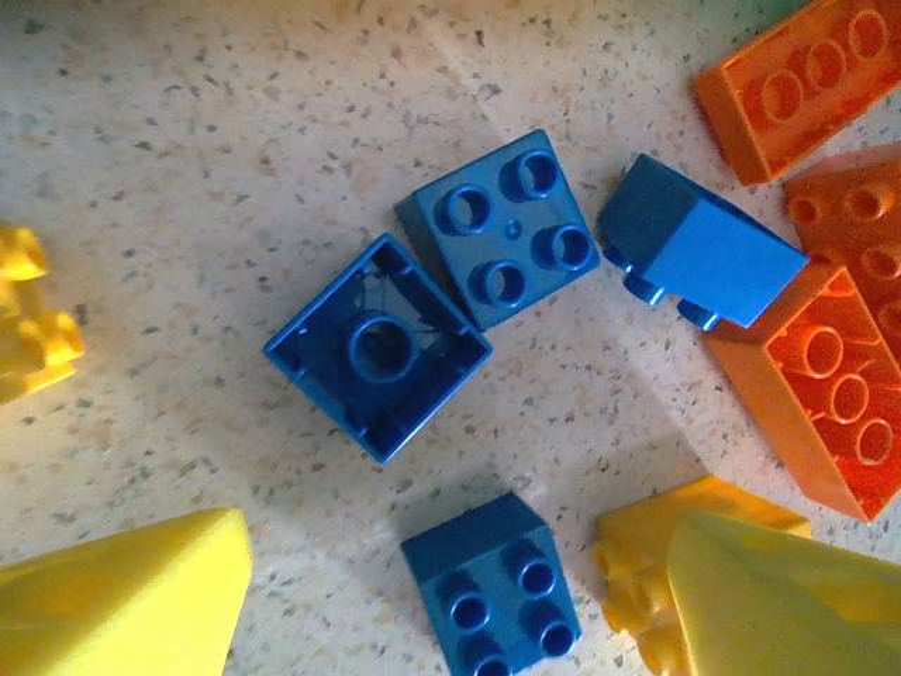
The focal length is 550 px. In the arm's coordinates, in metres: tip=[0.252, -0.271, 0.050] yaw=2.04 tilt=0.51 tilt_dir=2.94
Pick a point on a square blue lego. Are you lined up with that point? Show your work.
Square blue lego: pixel (489, 592)
Where the gripper would land: (405, 469)
Error right in the picture ≈ 0.013 m
Error up in the picture ≈ -0.022 m
Picture right, in the arm's axes = (cos(yaw), sin(yaw)) = (cos(2.04), sin(2.04)) = (-0.452, 0.892)
Picture up, in the arm's axes = (-sin(yaw), cos(yaw)) = (-0.892, -0.452)
Move = error right * picture right + error up * picture up = 0.013 * (-0.452, 0.892) + (-0.022) * (-0.892, -0.452) = (0.014, 0.022) m
Goal = tip + move = (0.252, -0.271) + (0.014, 0.022) = (0.266, -0.249) m
Length of the move = sqrt(0.014^2 + 0.022^2) = 0.026 m
Lined up (within 0.02 m)? 0.026 >= 0.02, so no
